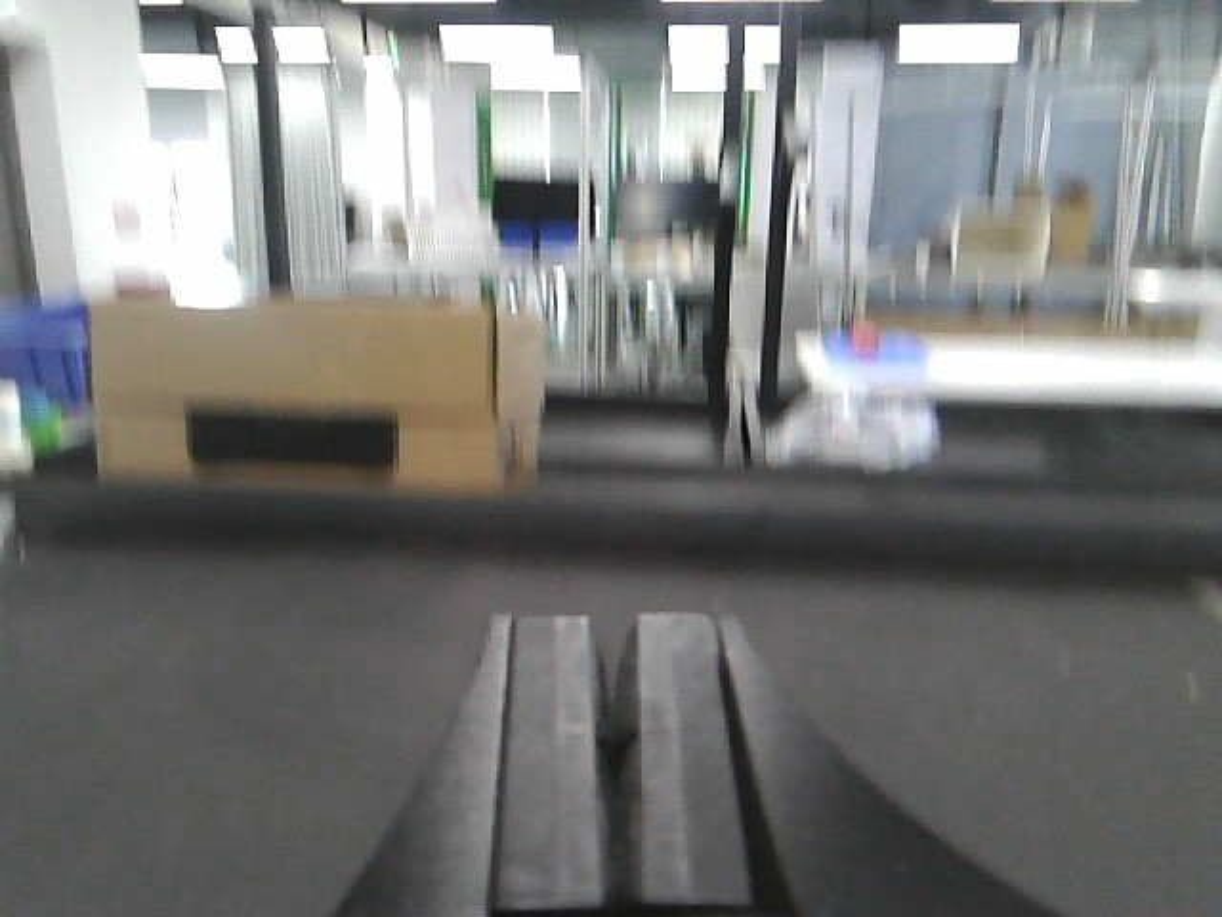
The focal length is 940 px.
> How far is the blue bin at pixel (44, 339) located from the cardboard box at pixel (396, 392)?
approximately 0.99 m
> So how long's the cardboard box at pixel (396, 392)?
approximately 0.51 m
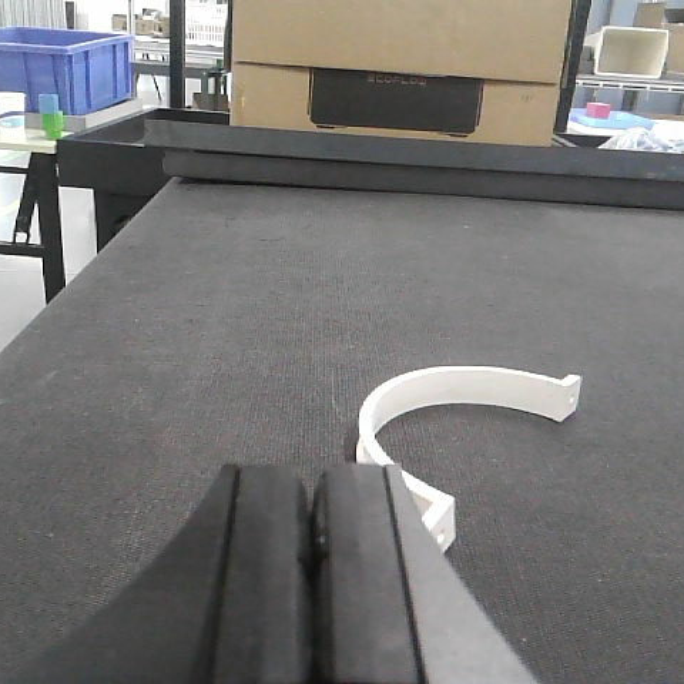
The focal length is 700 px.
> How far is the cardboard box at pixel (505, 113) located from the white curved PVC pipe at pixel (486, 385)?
approximately 0.63 m
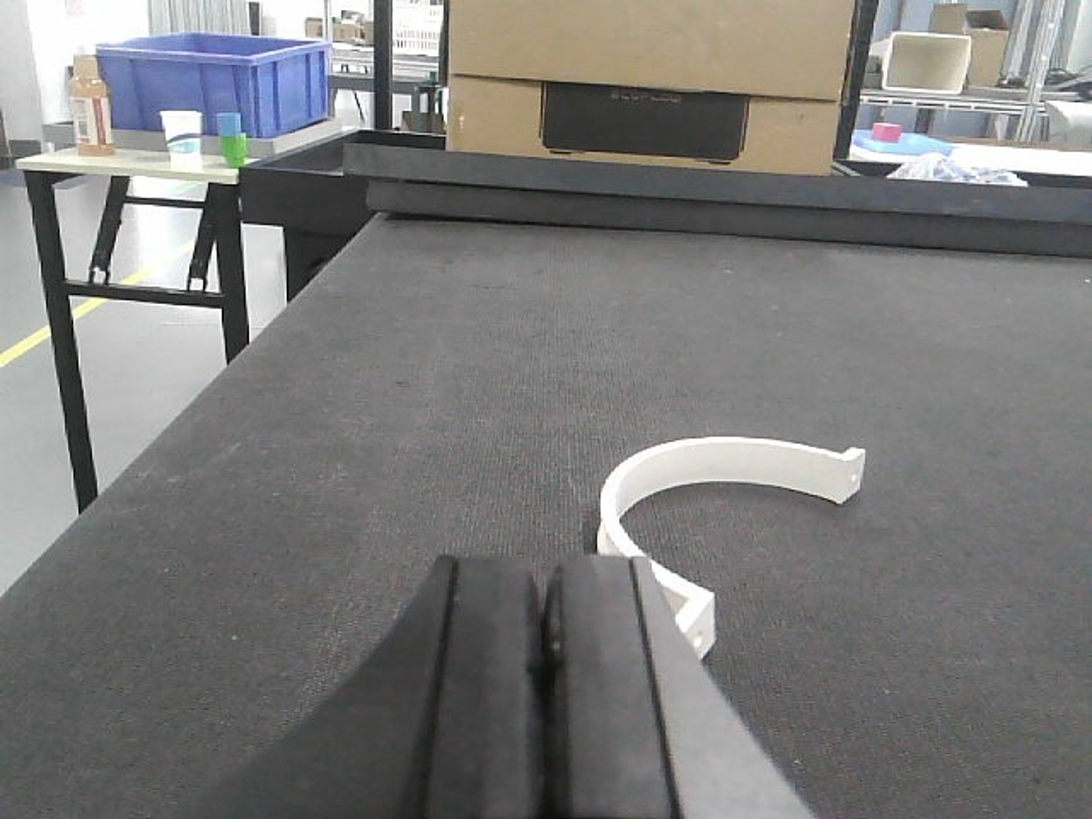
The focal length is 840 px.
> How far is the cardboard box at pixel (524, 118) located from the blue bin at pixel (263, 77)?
approximately 0.76 m
